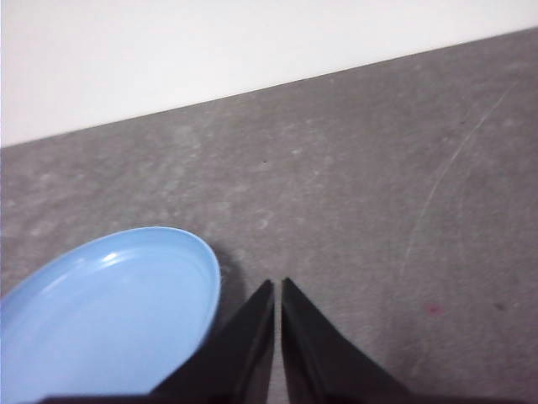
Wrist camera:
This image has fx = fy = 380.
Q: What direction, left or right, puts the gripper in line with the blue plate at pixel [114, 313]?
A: Left
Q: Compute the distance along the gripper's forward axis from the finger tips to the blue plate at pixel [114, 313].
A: 14 centimetres
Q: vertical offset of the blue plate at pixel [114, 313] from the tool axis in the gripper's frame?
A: Down: 12 centimetres
